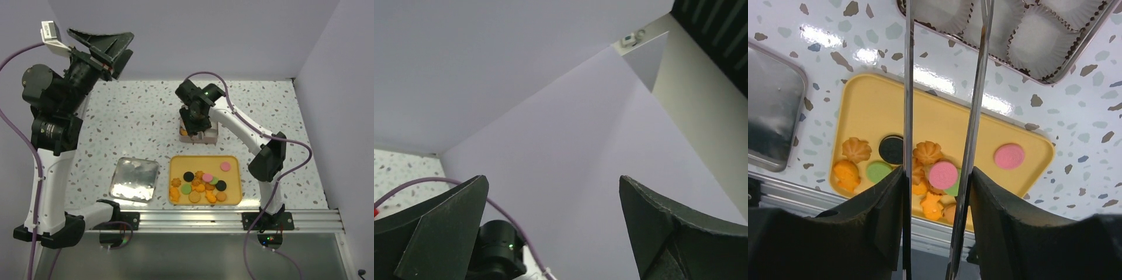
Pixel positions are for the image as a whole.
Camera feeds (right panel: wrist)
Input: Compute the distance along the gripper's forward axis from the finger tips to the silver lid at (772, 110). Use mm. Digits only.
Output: 154
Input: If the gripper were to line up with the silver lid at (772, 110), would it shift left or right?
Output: left
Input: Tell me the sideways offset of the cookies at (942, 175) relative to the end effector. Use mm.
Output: right by 5
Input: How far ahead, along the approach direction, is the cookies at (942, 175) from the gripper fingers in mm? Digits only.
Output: 101
